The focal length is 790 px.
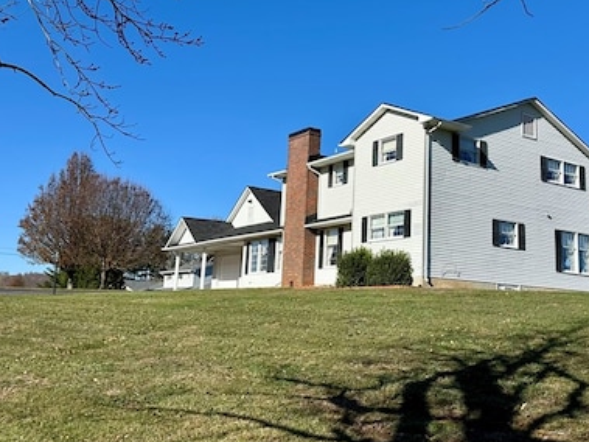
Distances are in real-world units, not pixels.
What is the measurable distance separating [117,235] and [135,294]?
24.8 metres

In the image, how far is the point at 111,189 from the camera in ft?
167

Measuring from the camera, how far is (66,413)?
9.09m

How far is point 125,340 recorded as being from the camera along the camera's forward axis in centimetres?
1356

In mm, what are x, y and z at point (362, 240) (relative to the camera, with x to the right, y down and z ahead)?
(2519, 716, 28939)

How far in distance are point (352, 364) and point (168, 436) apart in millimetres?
3273

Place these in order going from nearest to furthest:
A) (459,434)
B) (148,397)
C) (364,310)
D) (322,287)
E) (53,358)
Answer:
(459,434) → (148,397) → (53,358) → (364,310) → (322,287)

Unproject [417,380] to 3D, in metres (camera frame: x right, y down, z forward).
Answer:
(1.51, 1.96, 9.69)

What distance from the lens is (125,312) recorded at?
17747 mm

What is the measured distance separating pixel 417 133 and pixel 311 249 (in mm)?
7509

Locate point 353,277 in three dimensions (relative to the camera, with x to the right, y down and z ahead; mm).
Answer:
(2049, 1957, 27267)

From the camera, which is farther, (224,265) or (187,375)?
(224,265)

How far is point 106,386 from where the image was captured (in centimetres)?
1020

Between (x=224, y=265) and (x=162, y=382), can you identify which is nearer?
(x=162, y=382)

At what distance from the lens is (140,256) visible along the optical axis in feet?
165

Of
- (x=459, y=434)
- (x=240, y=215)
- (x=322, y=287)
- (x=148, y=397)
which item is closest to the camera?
(x=459, y=434)

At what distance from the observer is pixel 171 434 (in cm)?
815

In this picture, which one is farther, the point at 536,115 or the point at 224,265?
the point at 224,265

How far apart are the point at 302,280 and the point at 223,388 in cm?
2221

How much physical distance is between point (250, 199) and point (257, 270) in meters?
4.19

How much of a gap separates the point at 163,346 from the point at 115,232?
3743 cm

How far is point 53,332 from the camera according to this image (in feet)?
47.7

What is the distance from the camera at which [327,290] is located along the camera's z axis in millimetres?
23778
